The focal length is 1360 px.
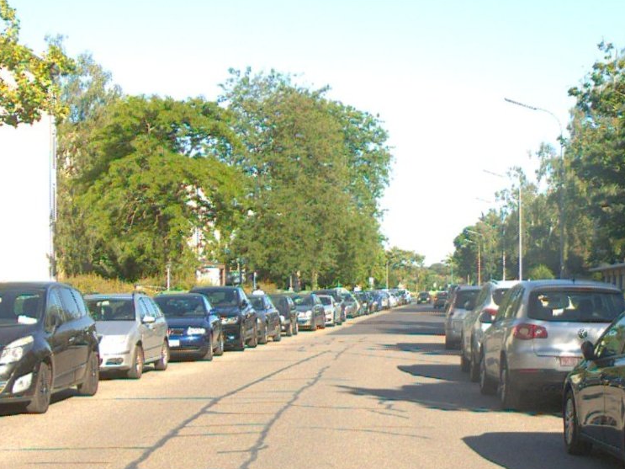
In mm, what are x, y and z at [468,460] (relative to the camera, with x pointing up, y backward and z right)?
(-1988, -12485, 1444)

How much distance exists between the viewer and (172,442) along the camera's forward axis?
13.9 meters

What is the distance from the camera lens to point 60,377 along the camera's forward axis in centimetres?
1773

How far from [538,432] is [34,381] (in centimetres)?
617

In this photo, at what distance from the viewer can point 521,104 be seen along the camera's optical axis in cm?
5589

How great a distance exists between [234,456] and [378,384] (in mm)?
9942

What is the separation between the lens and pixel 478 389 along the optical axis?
846 inches

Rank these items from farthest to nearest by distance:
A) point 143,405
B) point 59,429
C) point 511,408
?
point 143,405 → point 511,408 → point 59,429

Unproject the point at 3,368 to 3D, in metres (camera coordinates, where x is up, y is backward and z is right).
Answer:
(-1.55, -16.52, -3.76)

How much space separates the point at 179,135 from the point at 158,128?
494 centimetres

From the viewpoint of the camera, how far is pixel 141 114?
208 ft

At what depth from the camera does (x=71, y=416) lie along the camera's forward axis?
17277 mm

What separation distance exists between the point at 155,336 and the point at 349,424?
975cm

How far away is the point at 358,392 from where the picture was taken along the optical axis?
20.5 m

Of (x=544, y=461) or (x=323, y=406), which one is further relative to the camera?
(x=323, y=406)

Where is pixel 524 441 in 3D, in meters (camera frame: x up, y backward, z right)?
(-2.06, -14.07, 2.21)

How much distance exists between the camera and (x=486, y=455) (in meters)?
13.0

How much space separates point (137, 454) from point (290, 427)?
2.54 metres

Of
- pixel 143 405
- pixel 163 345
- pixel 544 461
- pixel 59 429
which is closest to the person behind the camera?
pixel 544 461

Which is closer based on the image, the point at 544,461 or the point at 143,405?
the point at 544,461

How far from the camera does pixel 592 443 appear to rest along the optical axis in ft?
41.2

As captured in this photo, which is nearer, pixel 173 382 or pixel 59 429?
pixel 59 429

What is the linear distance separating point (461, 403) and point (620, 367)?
7533 mm
